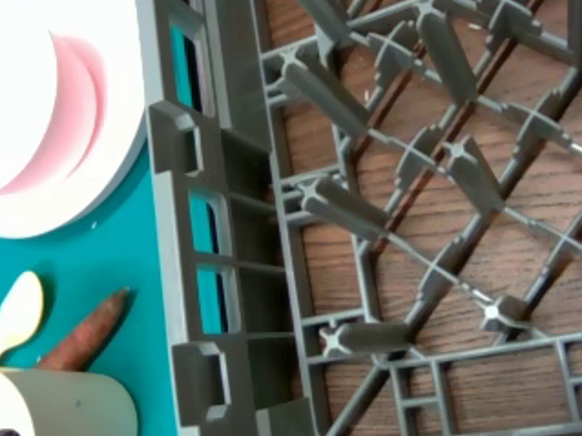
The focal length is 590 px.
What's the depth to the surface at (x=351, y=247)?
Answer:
That's 29.1 centimetres.
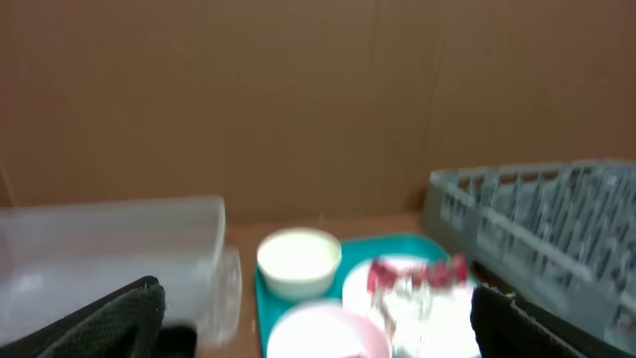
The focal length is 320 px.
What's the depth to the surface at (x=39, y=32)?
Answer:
That's 50.4 centimetres.
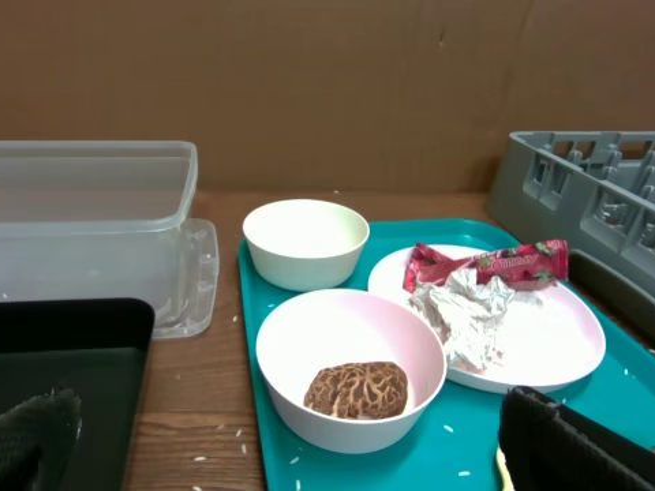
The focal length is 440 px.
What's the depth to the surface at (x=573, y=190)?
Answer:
That's 46.9 centimetres.
